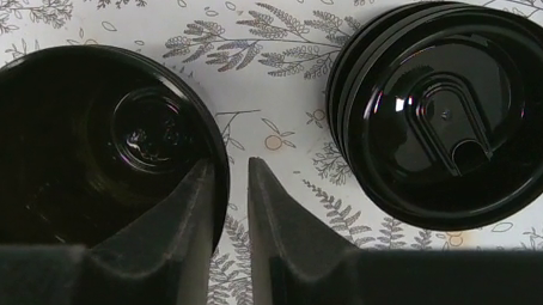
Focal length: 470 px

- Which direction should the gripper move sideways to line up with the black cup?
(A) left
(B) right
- (A)
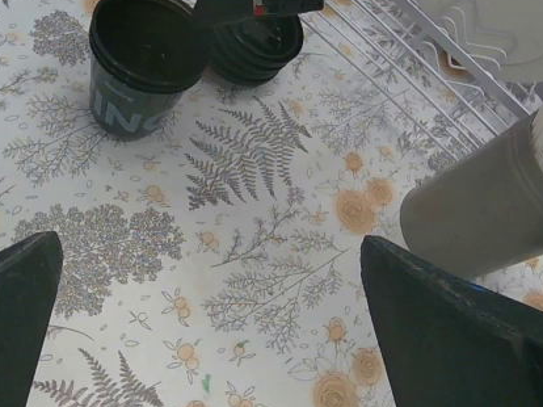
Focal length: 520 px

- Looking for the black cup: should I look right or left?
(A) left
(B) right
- (A)
